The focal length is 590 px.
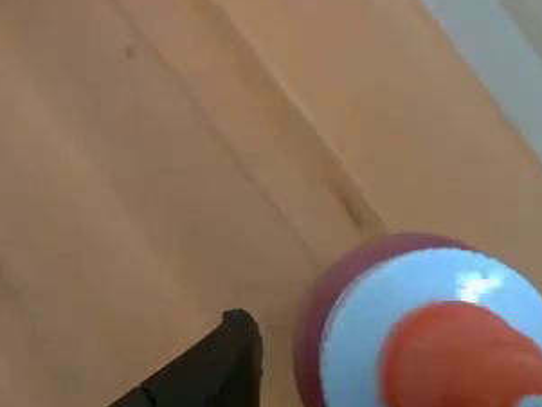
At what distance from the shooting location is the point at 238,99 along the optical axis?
0.551ft

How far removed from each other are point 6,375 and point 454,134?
0.139m

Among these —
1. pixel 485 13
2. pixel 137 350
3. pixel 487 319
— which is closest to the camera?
pixel 487 319

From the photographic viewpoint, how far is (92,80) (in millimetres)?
165

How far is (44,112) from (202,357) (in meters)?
0.102

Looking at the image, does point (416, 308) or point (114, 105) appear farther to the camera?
point (114, 105)

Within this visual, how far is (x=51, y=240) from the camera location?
15.6 cm

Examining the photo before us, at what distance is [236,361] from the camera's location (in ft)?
0.275

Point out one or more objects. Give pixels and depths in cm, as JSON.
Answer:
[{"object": "red food coloring bottle", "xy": [434, 364], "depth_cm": 6.4}]

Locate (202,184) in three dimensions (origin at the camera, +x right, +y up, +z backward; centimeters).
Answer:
(-1.8, 0.5, -16.2)

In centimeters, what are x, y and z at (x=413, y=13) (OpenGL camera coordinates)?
(4.4, 5.8, -17.9)

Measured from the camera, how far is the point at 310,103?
17.0 centimetres

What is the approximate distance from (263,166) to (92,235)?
0.160ft

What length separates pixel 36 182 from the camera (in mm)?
158

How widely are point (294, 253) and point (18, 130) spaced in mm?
79

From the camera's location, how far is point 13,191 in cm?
15.7

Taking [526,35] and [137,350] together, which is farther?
[526,35]

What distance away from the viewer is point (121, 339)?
0.153 metres
